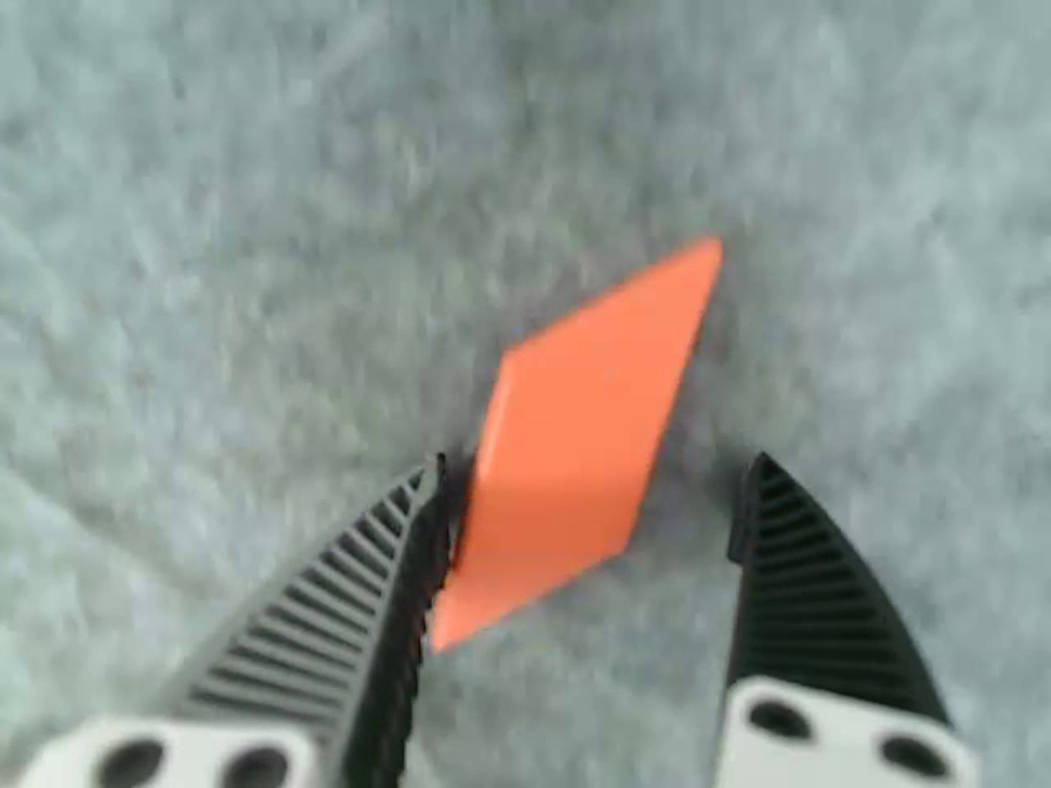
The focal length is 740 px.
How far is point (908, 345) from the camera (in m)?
0.120
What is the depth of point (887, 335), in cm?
11.9
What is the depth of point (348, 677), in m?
0.082
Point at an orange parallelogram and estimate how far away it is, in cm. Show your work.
Pixel: (582, 401)
Edges: (487, 414), (651, 469)
Span in the image = √((651 − 487)² + (469 − 414)²) = 173 px
Actual span ≈ 2.7 cm
Distance = focal length × actual span ÷ span in the image = 740 × 2.7 ÷ 173 = 11.5 cm
